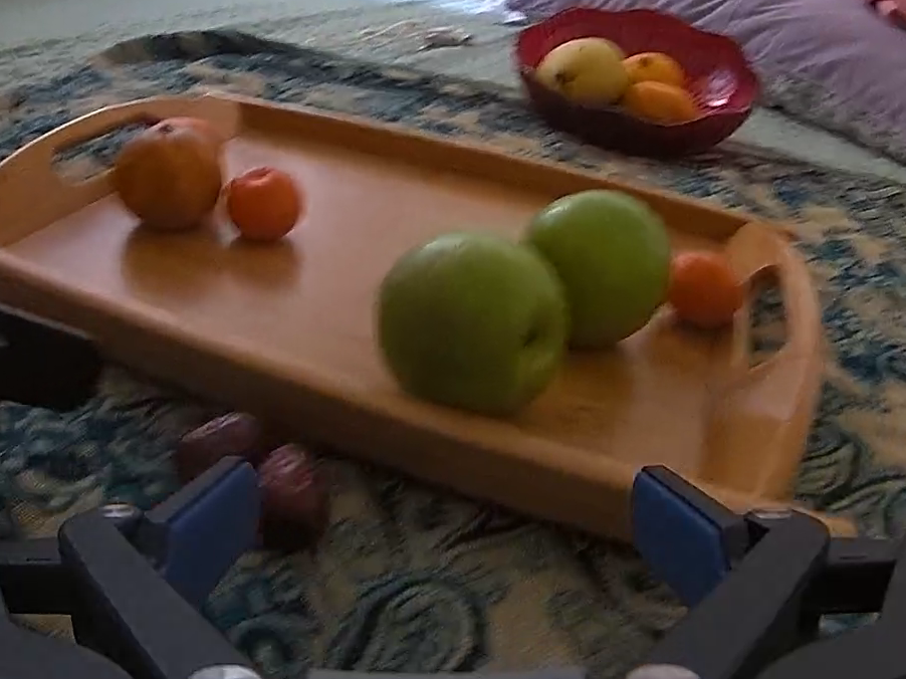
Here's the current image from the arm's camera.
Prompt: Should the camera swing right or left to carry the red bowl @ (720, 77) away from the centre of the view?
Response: left

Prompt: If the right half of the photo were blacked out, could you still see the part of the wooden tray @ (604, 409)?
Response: no

